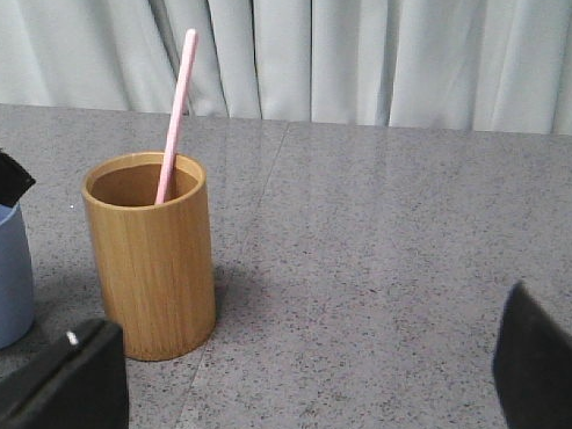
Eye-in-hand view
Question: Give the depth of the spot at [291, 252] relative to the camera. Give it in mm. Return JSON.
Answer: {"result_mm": 533}

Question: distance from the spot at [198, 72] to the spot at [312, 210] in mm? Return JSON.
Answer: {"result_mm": 304}

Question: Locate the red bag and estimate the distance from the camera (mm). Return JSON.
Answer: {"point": null, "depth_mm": null}

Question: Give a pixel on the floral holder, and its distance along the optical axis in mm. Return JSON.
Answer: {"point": null, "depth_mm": null}

